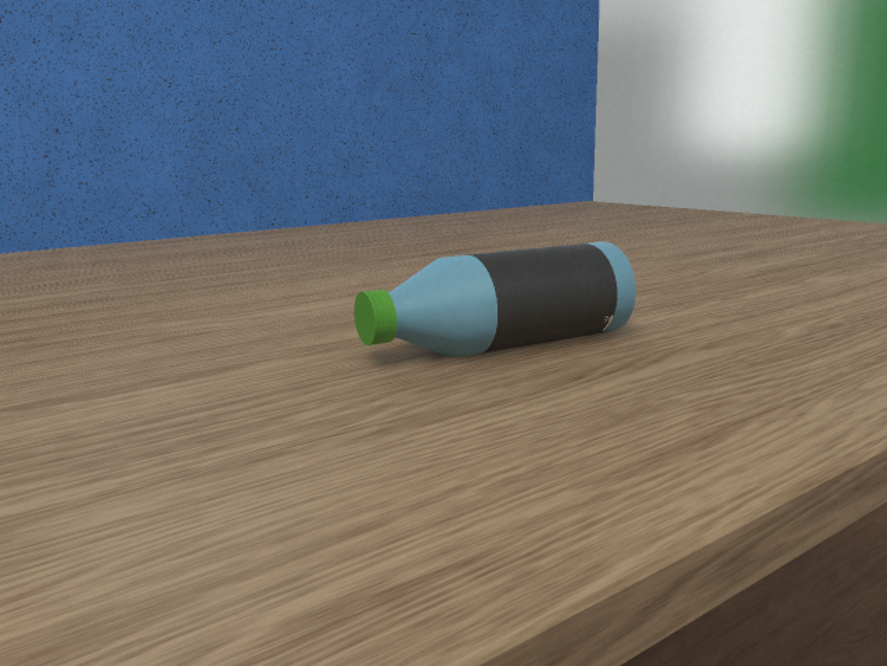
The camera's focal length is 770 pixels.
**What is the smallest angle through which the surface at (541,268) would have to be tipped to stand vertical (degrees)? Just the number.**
47

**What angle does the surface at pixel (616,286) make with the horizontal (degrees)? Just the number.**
77

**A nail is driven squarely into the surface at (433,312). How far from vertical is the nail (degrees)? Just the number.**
82

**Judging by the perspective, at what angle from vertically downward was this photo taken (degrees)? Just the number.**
76

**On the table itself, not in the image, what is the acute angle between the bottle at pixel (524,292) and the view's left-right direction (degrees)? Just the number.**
28

